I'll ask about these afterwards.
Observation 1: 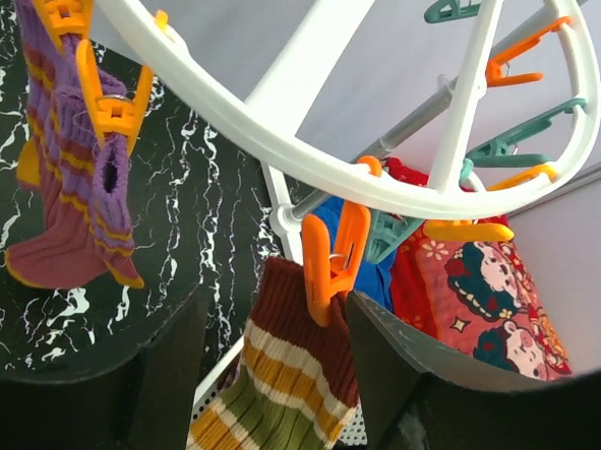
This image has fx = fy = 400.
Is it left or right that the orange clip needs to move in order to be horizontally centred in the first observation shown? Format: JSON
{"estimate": "right"}
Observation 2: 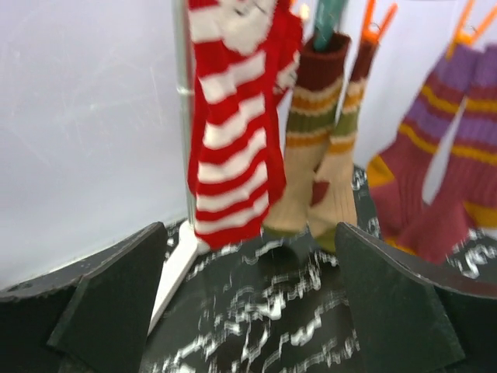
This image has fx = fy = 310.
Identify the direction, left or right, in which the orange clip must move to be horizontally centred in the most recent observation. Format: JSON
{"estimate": "left"}
